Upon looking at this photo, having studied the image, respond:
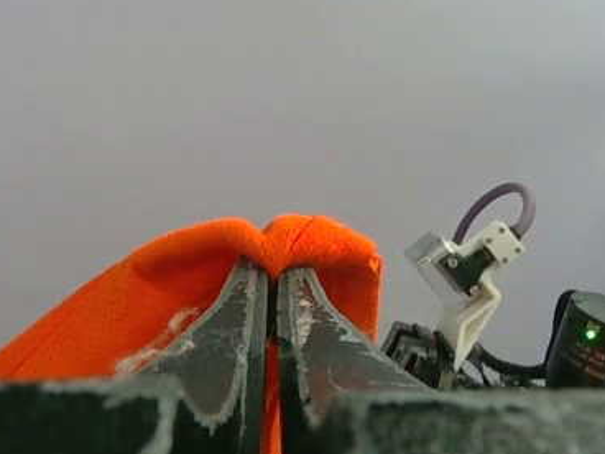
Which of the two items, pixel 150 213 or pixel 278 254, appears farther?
pixel 150 213

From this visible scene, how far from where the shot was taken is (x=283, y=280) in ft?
0.40

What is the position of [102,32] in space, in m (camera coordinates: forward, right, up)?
(0.678, -0.218, 0.212)

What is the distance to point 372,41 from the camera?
679mm

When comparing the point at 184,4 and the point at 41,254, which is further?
the point at 41,254

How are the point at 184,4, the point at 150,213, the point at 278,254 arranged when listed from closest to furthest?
the point at 278,254 → the point at 184,4 → the point at 150,213

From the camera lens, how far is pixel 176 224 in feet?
2.41

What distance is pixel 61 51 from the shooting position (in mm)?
683

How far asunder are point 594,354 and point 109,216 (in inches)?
21.41

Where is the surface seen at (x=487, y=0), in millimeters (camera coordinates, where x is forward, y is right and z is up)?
(667, 196, 240)

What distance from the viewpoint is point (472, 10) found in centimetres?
67.0

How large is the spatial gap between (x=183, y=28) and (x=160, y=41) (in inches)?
1.15

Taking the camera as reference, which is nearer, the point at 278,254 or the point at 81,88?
the point at 278,254

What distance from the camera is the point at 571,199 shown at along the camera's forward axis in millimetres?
724

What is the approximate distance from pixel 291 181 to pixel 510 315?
0.979 feet

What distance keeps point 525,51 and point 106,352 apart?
64.0cm

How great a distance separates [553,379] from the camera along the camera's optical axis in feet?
1.21

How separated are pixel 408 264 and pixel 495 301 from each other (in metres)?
0.38

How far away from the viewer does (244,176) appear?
28.33 inches

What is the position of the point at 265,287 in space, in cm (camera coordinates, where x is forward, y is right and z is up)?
(12.2, -0.7, -1.1)

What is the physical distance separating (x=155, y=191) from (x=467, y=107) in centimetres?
36.0

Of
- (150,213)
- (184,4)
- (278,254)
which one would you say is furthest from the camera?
(150,213)

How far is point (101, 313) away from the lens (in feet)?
0.51
